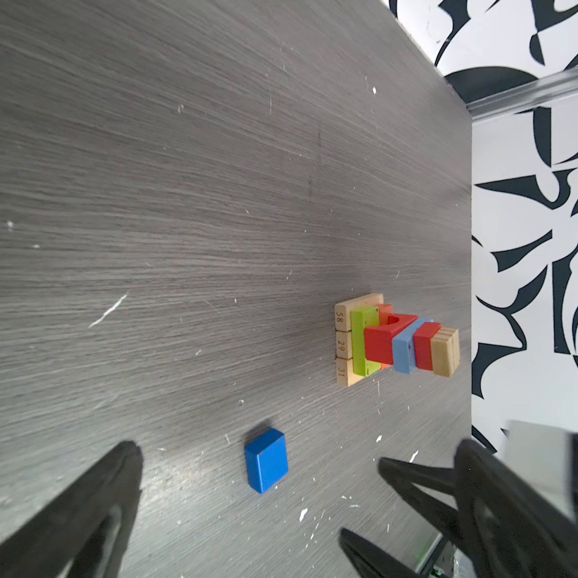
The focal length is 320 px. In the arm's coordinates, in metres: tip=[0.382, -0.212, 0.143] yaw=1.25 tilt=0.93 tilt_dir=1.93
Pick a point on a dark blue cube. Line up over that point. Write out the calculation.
Dark blue cube: at (268, 460)
Where the gripper would land: (127, 383)
Gap right in the image ~ 0.096 m
Gap up in the image ~ -0.066 m
Image right, in the arm's axes = (cos(yaw), sin(yaw)) = (cos(1.25), sin(1.25)) = (0.315, 0.949)
Image up, in the arm's axes = (-sin(yaw), cos(yaw)) = (-0.949, 0.315)
Move = gap right * image right + gap up * image up = 0.096 * (0.315, 0.949) + (-0.066) * (-0.949, 0.315) = (0.093, 0.070) m
New position = tip + move = (0.382, -0.212) + (0.093, 0.070) = (0.475, -0.142) m
Distance to move = sqrt(0.093**2 + 0.070**2) = 0.116 m
Lined up already (within 0.02 m)? 0.116 >= 0.02, so no
